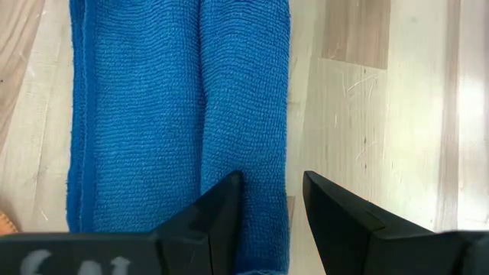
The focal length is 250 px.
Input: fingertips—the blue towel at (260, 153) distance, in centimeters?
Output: That's about 1.6 centimeters.
